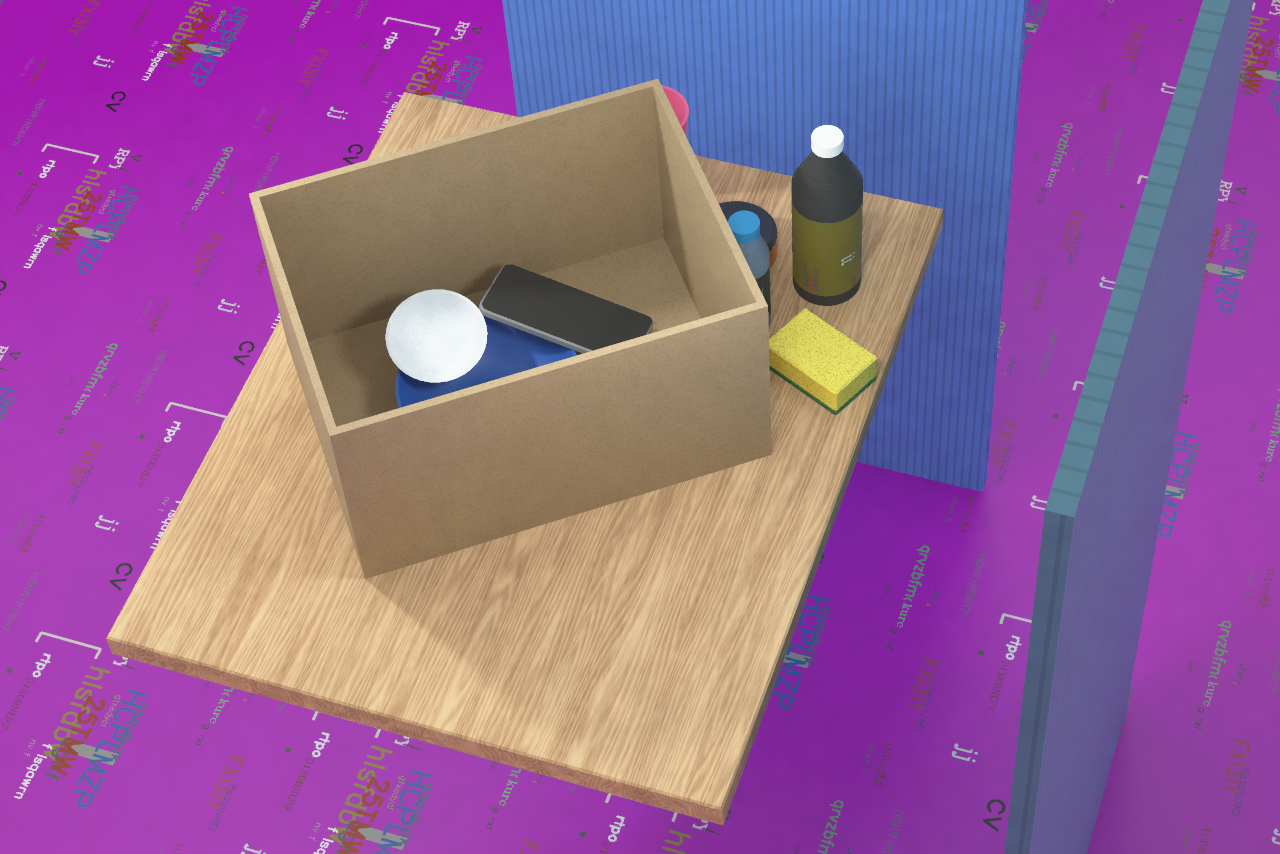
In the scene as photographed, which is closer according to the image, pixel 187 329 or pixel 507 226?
pixel 507 226

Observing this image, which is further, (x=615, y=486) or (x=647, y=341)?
(x=615, y=486)

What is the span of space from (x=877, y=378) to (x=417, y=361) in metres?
0.443

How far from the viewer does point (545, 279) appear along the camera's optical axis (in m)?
2.556

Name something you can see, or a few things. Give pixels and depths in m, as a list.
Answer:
- phone (560, 311): 2.529 m
- bottle (827, 222): 2.491 m

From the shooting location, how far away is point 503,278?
254.6 cm

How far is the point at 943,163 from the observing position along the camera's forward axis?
9.944 feet

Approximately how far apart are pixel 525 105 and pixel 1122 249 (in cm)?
100.3

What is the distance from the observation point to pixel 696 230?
2478 mm

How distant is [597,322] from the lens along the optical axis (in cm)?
252.8

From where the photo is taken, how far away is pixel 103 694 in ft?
11.120

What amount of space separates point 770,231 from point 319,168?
147.0 centimetres

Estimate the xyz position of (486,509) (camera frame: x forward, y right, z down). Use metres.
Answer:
(2.402, -0.141, 0.076)

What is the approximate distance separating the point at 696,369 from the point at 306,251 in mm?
414

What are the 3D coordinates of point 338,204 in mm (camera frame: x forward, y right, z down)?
(2462, -283, -209)

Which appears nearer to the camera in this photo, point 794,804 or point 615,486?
point 615,486

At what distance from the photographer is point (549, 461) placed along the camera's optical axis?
7.800 ft

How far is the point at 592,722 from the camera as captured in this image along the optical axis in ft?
7.603
